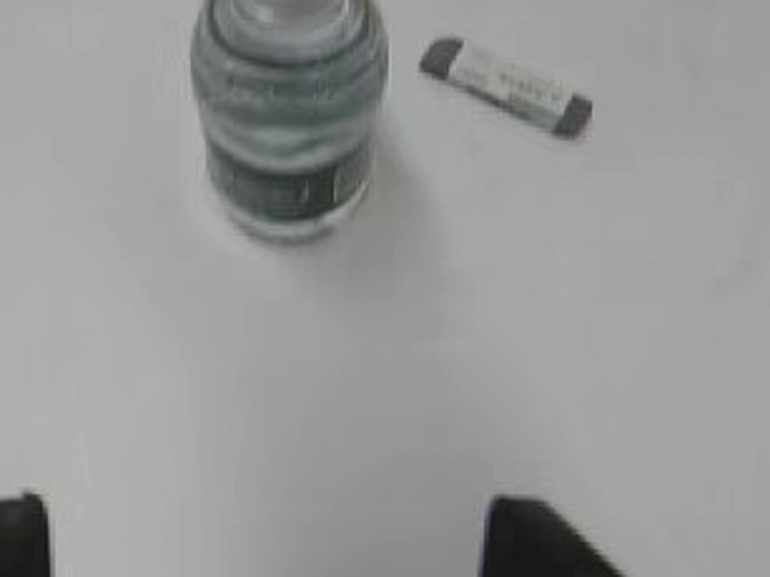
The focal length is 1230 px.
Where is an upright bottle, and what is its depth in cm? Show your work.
Pixel: (289, 76)
Edges: (191, 81), (390, 59)
Size in pixels = √((390 − 191)² + (81 − 59)²) = 200 px
Real size ≈ 5.6 cm
Distance from the camera = focal length × real size ÷ size in pixels = 1230 × 5.6 ÷ 200 = 34.4 cm
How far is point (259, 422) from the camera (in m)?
0.431
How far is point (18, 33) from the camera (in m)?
0.480
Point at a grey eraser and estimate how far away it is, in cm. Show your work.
Pixel: (507, 86)
Edges: (429, 47), (585, 122)
Size in pixels = √((585 − 429)² + (122 − 47)²) = 173 px
Real size ≈ 6.3 cm
Distance from the camera = focal length × real size ÷ size in pixels = 1230 × 6.3 ÷ 173 = 44.8 cm
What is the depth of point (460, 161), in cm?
45.6
